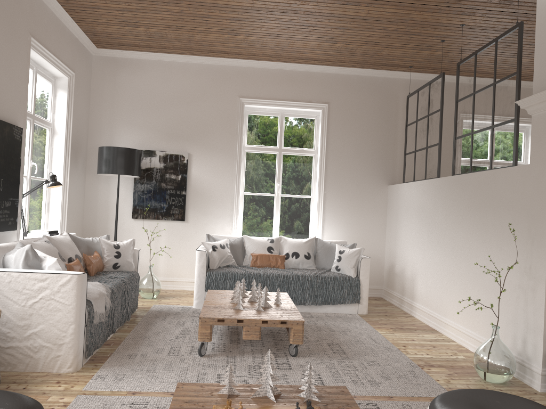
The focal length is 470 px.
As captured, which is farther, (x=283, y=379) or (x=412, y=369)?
(x=412, y=369)

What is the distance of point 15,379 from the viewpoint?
2.86 meters

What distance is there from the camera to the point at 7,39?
3919 mm

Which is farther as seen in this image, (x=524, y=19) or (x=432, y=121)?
(x=432, y=121)

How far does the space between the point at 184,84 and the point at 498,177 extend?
13.5 ft

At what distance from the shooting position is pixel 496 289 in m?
3.73

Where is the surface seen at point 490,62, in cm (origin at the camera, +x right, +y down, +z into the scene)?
(194, -127, 423)

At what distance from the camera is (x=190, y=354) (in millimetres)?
3508

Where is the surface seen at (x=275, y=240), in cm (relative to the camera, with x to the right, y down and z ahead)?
(3, 44, 573)

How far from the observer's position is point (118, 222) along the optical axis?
20.3ft

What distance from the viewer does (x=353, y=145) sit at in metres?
6.46

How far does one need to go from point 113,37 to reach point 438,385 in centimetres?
508

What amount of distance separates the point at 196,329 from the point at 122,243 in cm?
121

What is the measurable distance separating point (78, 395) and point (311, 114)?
484cm

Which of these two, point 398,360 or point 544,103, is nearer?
point 544,103

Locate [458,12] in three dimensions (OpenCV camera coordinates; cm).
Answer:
(178, -184, 452)

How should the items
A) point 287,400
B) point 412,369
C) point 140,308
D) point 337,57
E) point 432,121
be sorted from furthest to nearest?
point 337,57, point 432,121, point 140,308, point 412,369, point 287,400

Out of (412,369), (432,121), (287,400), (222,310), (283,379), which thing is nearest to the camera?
(287,400)

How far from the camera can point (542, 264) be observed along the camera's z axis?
3.19 m

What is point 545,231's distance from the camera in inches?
125

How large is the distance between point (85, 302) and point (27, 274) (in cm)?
40

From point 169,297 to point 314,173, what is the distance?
8.42 feet

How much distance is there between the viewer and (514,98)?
3.82 m
